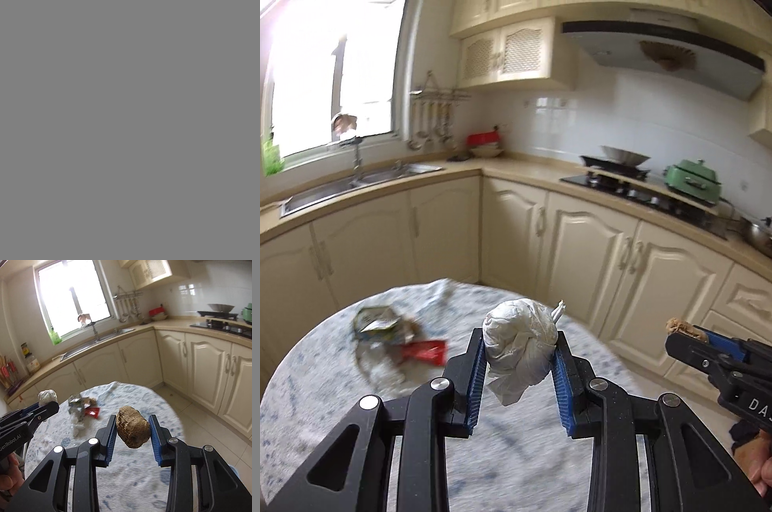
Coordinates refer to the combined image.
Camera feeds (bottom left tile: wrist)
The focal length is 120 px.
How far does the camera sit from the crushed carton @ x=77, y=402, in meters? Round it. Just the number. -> 0.39
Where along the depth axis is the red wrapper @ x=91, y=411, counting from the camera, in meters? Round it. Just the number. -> 0.40
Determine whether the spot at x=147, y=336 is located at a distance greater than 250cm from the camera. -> No
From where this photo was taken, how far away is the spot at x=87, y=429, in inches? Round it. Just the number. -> 14
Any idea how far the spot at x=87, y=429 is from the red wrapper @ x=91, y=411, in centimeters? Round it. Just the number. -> 7
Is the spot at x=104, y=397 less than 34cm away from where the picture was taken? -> No
